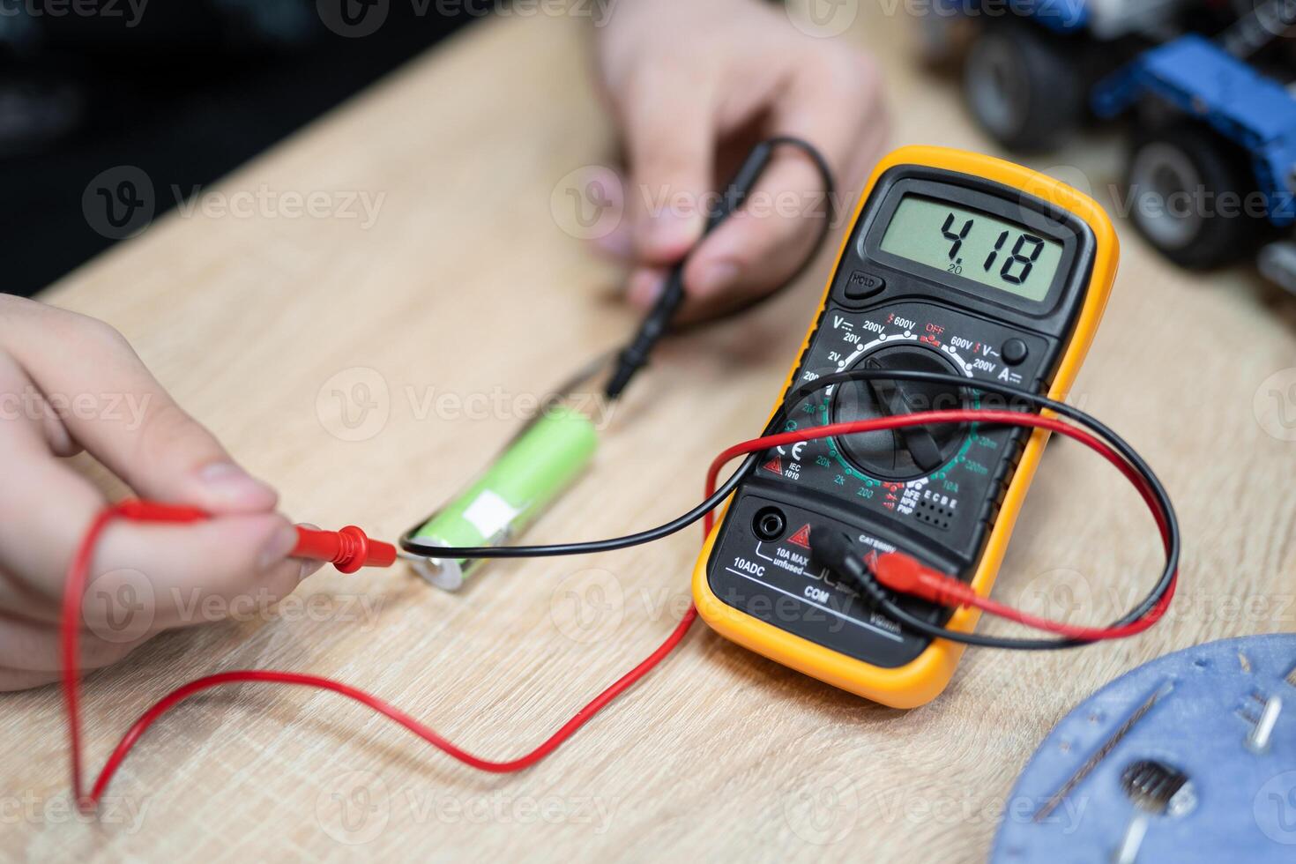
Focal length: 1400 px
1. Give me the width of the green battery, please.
About 0.018 m
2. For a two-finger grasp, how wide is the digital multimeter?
About 0.061 m
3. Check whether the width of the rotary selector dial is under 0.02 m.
No
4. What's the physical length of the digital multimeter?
About 0.130 m
